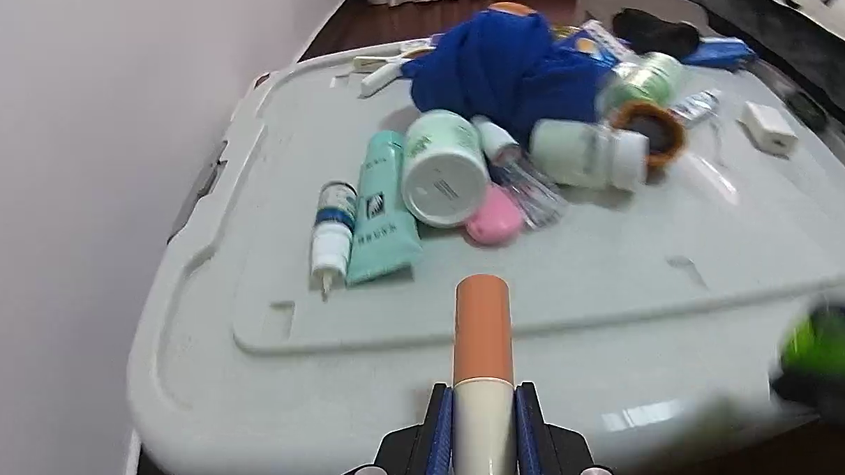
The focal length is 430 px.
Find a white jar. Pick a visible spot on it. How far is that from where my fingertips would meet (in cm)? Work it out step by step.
Where the fingertips would meet: at (486, 407), depth ~ 13.1 cm
White jar: at (444, 169), depth ~ 21.4 cm
Forward = object depth - fingertip depth = 21.4 - 13.1 = 8.3 cm
Right of the fingertips ~ -2.1 cm
Down from the fingertips ~ -9.9 cm
Total distance = sqrt(forward**2 + right**2 + down**2) = sqrt(8.3**2 + (-2.1)**2 + (-9.9)**2) = 13.1 cm
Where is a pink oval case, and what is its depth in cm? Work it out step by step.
Position in the image: (494, 215)
Edges: (478, 210), (519, 234)
Span in the image = sqrt((519 - 478)**2 + (234 - 210)**2) = 48 px
True span ~ 2.7 cm
Depth = focal length * true span / span in the image = 430 * 2.7 / 48 = 24.2 cm
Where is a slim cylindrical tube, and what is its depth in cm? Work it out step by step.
Position in the image: (483, 400)
Edges: (453, 410), (513, 410)
Span in the image = 513 - 453 = 60 px
True span ~ 1.6 cm
Depth = focal length * true span / span in the image = 430 * 1.6 / 60 = 11.5 cm
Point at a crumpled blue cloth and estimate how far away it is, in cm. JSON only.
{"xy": [511, 65], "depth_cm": 24.0}
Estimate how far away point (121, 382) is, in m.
0.410
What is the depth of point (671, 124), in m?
0.255
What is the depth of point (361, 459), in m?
0.164
